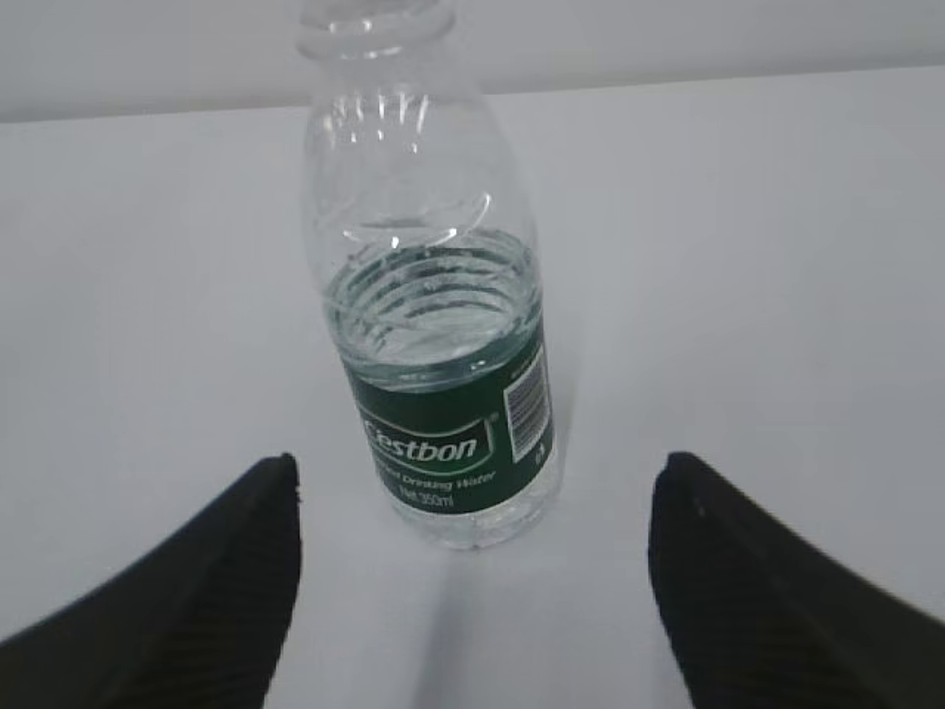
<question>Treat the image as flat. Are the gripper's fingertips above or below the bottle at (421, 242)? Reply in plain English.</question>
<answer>In the image, the gripper's fingertips are below the bottle at (421, 242).</answer>
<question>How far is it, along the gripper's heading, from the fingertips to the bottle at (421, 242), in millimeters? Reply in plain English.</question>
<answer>Only counting the approach direction, the bottle at (421, 242) is forward of the fingertip plane by 78 mm.</answer>
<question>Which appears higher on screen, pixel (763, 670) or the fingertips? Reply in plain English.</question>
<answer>The fingertips are higher in the photo.</answer>
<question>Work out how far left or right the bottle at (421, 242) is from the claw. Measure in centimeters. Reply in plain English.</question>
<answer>With respect to the gripper tips, the lateral displacement of the bottle at (421, 242) is 1.1 cm left.</answer>
